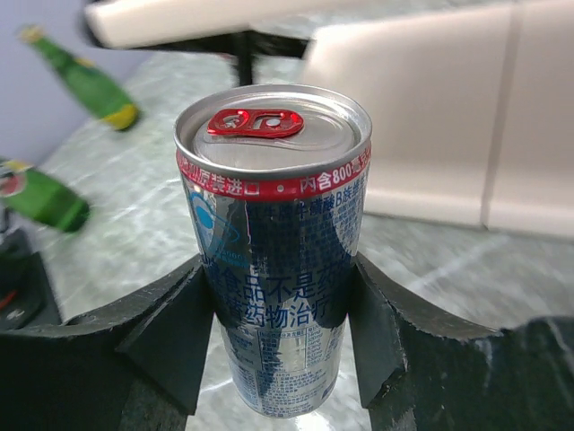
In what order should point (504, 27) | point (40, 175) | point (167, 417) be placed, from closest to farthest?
point (167, 417) → point (504, 27) → point (40, 175)

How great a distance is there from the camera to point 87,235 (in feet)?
1.681

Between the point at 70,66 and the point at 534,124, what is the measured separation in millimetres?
598

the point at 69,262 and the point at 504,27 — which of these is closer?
the point at 504,27

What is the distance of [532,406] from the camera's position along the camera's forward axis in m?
0.036

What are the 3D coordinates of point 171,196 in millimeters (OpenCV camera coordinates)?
(-165, -24, 476)

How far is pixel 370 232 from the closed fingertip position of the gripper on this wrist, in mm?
197

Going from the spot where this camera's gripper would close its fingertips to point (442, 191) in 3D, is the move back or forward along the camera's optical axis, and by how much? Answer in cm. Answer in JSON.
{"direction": "forward", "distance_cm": 14.4}

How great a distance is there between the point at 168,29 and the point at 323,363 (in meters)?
0.208

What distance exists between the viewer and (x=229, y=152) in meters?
0.082

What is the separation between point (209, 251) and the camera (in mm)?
96

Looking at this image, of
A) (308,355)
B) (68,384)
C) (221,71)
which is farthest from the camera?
(221,71)

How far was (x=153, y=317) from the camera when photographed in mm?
81

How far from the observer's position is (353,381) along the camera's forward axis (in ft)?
0.904

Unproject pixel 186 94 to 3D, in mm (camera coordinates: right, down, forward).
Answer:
(-180, -199, 587)

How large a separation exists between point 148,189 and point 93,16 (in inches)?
11.73

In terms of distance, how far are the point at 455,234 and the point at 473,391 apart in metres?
0.275

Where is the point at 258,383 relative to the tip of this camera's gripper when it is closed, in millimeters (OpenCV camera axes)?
(-8, 45, -18)

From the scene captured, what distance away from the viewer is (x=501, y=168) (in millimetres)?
282

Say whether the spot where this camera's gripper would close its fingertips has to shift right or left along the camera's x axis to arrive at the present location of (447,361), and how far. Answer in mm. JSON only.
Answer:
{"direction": "right", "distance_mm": 26}

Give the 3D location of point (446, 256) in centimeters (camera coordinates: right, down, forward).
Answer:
(12.7, 3.5, 29.2)

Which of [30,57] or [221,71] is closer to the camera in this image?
[221,71]

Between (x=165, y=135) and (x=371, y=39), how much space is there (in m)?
0.336

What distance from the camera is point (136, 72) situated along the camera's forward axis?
2.334 ft

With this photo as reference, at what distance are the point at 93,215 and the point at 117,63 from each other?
14.77 inches

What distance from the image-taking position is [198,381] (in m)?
0.117

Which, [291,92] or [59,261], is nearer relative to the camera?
[291,92]
